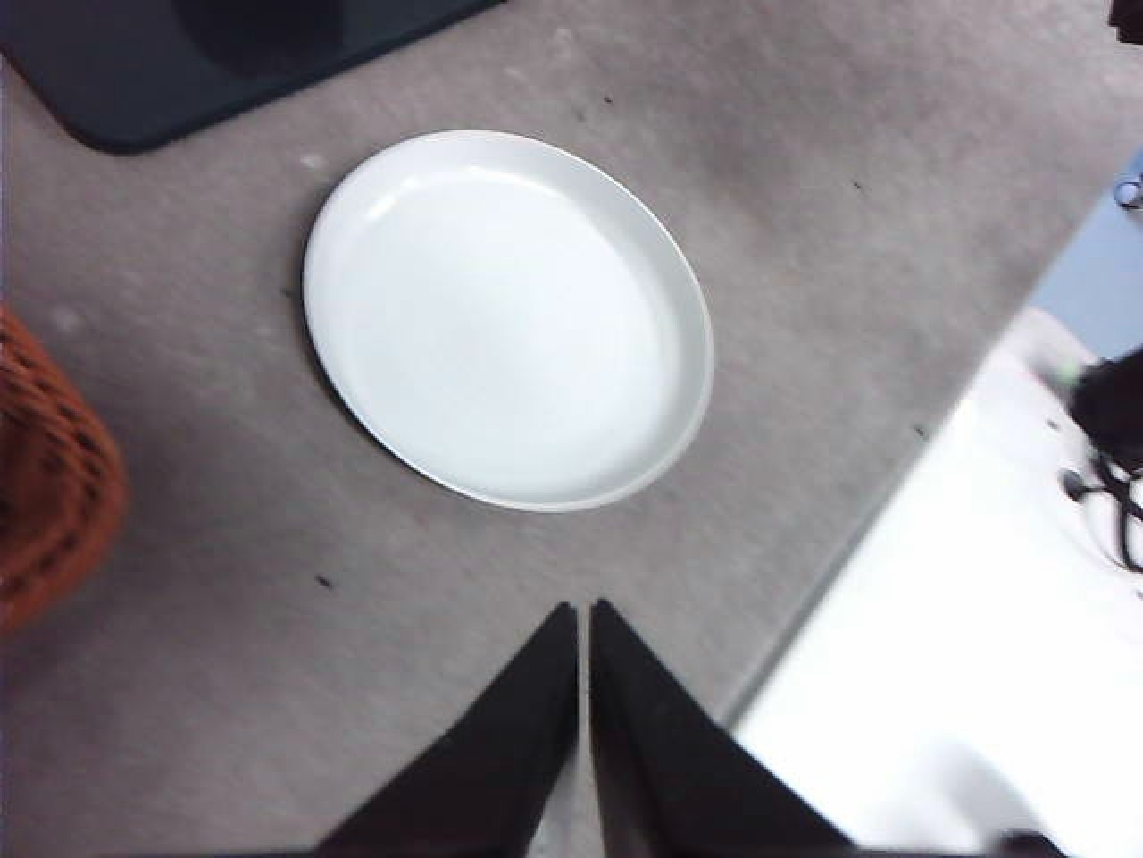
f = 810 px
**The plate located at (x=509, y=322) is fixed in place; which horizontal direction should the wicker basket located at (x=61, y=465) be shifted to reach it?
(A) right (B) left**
A

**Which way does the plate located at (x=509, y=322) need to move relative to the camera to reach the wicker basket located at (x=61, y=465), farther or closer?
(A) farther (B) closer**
B

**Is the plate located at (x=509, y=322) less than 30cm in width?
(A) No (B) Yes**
B

